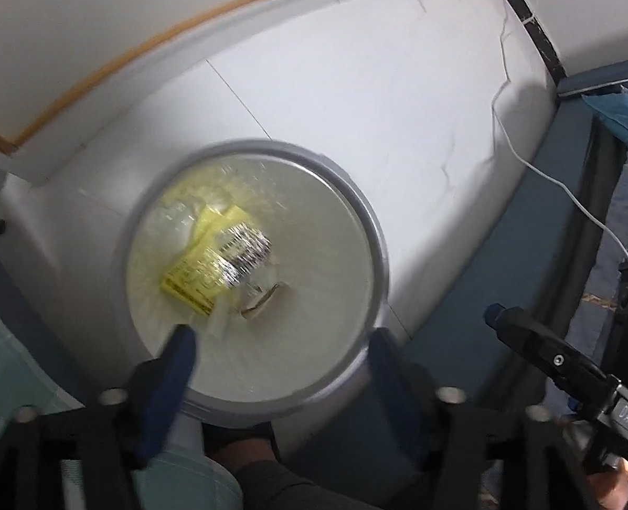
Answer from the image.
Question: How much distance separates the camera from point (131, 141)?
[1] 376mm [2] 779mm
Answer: 1

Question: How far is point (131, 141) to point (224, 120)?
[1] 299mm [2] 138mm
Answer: 2

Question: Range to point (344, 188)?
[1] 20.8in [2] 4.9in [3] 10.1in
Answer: 3

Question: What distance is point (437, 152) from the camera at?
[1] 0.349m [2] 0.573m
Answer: 2

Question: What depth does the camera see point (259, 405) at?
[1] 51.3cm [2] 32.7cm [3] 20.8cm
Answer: 3

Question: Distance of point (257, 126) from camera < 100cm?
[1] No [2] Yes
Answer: 2

